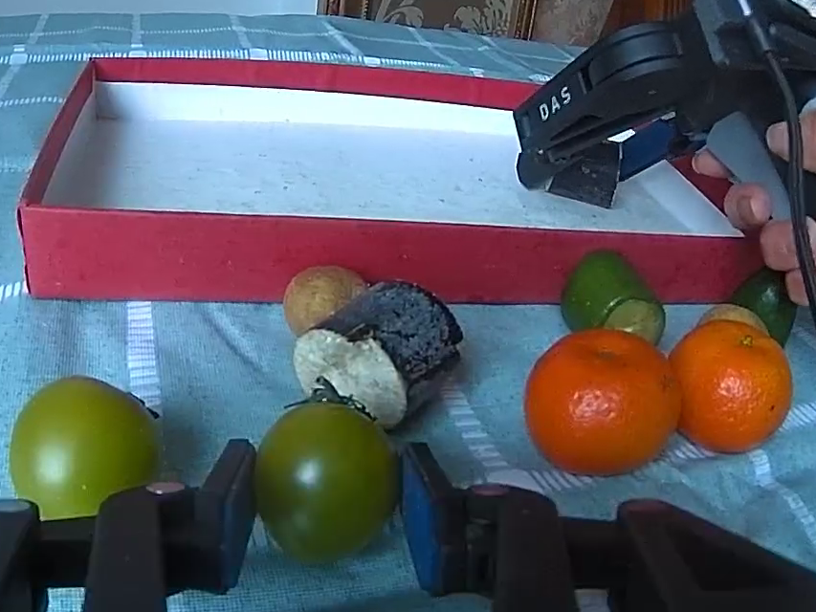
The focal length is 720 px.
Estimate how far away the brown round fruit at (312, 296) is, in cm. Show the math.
Actual size ≈ 2.4 cm
Opposite edges: (284, 315), (350, 271)
Size in pixels = √((350 - 284)² + (315 - 271)²) = 79 px
Distance = focal length × actual size / size in pixels = 720 × 2.4 / 79 = 21.9 cm
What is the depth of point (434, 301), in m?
0.19
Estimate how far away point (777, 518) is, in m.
0.17
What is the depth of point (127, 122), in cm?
36.2
